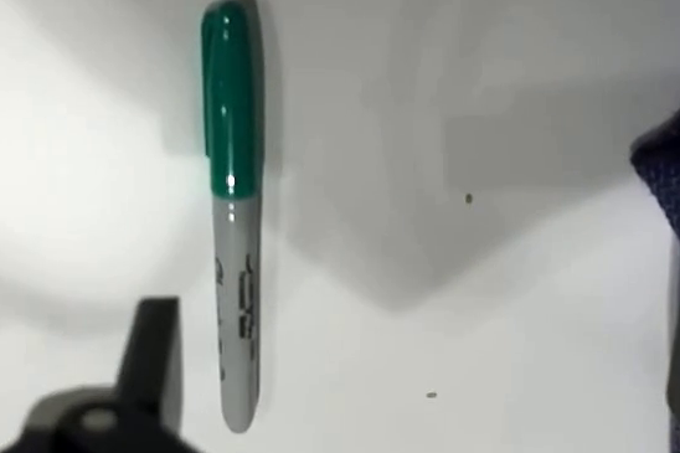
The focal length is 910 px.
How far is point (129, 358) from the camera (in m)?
0.13
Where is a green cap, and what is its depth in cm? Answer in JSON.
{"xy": [226, 24], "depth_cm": 21.9}
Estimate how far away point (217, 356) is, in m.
0.28
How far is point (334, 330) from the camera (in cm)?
27.9
